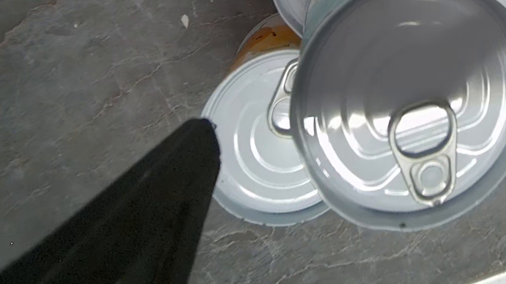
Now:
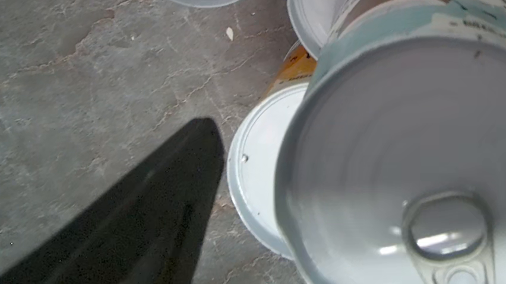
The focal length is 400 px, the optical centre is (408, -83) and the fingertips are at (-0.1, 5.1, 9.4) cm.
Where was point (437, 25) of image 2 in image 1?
out of view
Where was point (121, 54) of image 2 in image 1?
[60, 42]
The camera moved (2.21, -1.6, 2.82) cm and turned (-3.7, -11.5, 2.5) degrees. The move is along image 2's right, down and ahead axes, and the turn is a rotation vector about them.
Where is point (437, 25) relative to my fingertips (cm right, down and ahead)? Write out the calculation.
In image 1: out of view, so can't triangulate
Depth ≈ 8.6 cm
Right of the camera = (x − centre x) × depth ÷ focal length = (437 − 408) × 8.6 ÷ 400 = 0.6 cm
Down from the camera = (y − centre y) × depth ÷ focal length = (25 − (-83)) × 8.6 ÷ 400 = 2.3 cm
From the fingertips = (right, down, depth) − fingertips = (0.6, 2.3, 8.6) − (-0.1, 5.1, 9.4) = (0.7, -2.8, -0.8) cm
If I closed now, would that point be between the fingertips? no
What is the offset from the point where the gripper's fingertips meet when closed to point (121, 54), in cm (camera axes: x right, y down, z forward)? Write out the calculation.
In image 1: (60, 42)
Lens distortion: small
Corrected for the turn = (60, 42) rotated by (3.7, 11.5, -2.5) degrees = (190, 11)
Parallax in x = 190 − 121 = 69 px
Pixels from centre = 190 − 408 = -218 px
Depth = (focal length × move right − pixels from centre × move ahead) ÷ parallax = (400 × 2.21 − (-218) × 2.82) ÷ 69 = (884 − (-614.76)) ÷ 69 = 1498.76 ÷ 69 = 21.7 cm
Right of the camera ≈ -15.7 cm
Down from the camera ≈ 7.0 cm
From the fingertips = (right, down, depth) − fingertips = (-15.7, 7.0, 21.7) − (-0.1, 5.1, 9.4) = (-15.6, 1.9, 12.3) cm
If I closed now, would that point be between the fingertips? no
